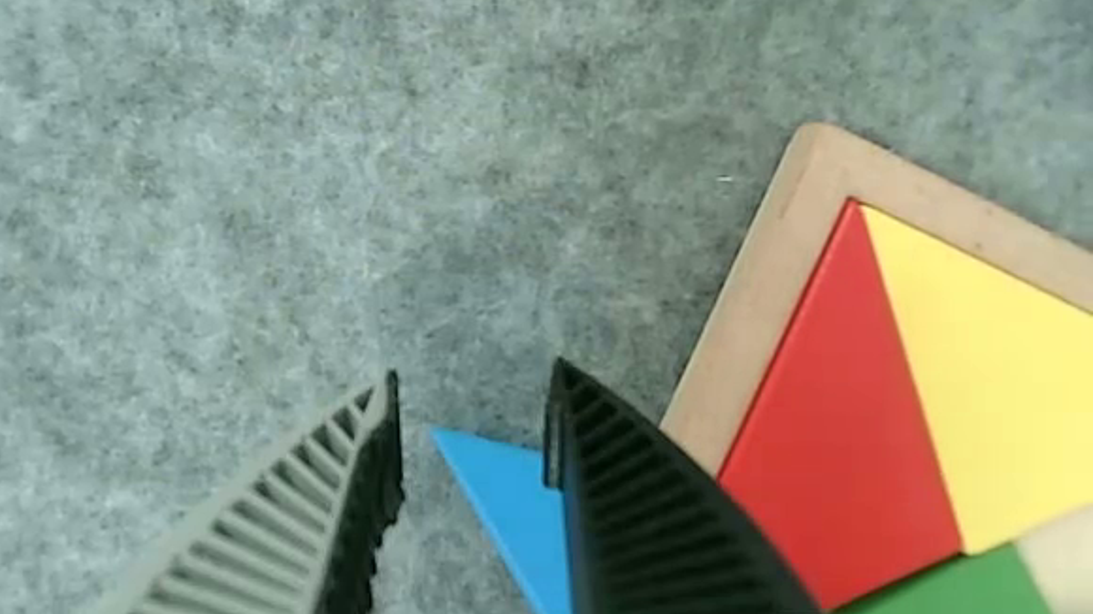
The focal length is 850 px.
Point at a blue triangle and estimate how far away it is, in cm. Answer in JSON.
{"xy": [500, 475], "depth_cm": 14.4}
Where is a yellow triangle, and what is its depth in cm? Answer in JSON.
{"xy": [999, 349], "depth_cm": 15.1}
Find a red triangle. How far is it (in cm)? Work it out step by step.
Location: (831, 466)
Edges: (736, 437), (913, 383)
Apparent size = sqrt((913 - 736)**2 + (437 - 383)**2) = 185 px
Actual size ~ 3.3 cm
Depth = focal length * actual size / apparent size = 850 * 3.3 / 185 = 15.2 cm
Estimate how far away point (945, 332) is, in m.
0.15
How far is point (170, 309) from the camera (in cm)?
14.3
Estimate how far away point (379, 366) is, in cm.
14.8
